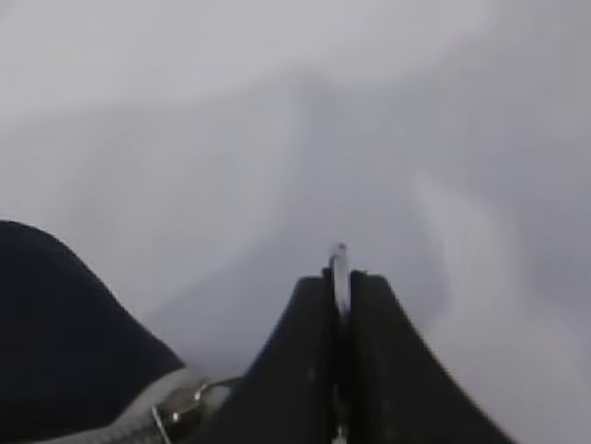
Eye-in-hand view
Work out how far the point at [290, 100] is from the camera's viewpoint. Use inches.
The point at [290, 100] sits about 14.7 inches away.

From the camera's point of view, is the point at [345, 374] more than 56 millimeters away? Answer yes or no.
Yes

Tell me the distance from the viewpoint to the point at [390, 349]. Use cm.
Close to 9.3 centimeters.

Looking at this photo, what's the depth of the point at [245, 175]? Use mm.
363 millimeters from the camera.

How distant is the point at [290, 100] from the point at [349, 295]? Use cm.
My estimate is 27.5 centimeters.

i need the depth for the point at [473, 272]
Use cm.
31.0 centimeters or so.

